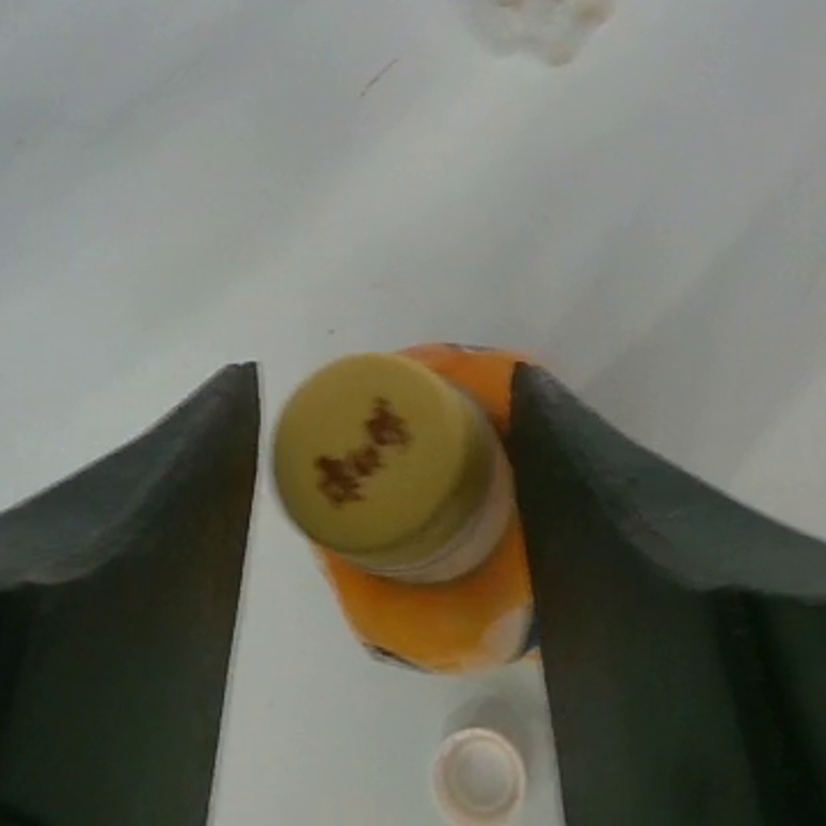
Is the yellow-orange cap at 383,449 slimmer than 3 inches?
yes

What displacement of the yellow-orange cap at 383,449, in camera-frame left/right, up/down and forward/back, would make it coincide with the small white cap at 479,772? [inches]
right: 1.2, down: 5.5, forward: 6.8

